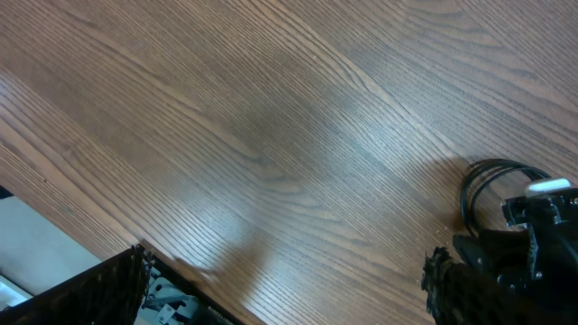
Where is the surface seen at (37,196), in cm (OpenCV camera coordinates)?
(-35.4, 4.7, 40.7)

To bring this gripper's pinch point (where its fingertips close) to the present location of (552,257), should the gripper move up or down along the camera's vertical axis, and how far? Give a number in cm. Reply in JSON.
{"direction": "down", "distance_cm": 4.5}

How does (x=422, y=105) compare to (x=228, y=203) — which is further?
(x=228, y=203)

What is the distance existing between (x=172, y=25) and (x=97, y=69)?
11.5cm

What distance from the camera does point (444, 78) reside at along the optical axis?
34.8 centimetres

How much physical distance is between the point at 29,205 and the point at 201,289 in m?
0.272

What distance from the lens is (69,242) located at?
16.36 inches

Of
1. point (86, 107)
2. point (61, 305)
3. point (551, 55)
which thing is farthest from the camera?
point (86, 107)

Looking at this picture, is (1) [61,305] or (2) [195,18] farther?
(2) [195,18]

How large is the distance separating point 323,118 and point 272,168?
3.56 inches

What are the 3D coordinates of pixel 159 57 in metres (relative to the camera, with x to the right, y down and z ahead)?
(-0.164, -0.133, 0.367)

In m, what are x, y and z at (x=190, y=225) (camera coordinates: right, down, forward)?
(-0.136, 0.085, 0.398)

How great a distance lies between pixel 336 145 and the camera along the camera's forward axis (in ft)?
1.208

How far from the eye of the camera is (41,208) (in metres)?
0.410

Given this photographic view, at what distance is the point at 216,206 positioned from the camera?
0.391 m

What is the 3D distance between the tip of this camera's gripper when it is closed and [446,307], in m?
0.049

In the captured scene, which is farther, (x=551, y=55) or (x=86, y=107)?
(x=86, y=107)

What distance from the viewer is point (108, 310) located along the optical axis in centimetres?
8.1

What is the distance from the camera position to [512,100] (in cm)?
34.6

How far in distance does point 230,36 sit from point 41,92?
0.265m

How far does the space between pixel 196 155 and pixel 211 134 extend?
0.035m

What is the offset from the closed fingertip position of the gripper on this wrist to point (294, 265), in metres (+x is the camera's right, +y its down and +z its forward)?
(0.008, 0.105, 0.301)

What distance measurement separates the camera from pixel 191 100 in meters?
0.372

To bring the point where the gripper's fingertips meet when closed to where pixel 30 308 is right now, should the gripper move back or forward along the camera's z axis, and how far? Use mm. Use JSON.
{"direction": "back", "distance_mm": 36}

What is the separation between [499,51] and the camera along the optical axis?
1.111ft

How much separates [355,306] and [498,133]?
11.33 inches

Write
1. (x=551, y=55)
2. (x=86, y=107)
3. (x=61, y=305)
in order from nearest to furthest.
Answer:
(x=61, y=305)
(x=551, y=55)
(x=86, y=107)
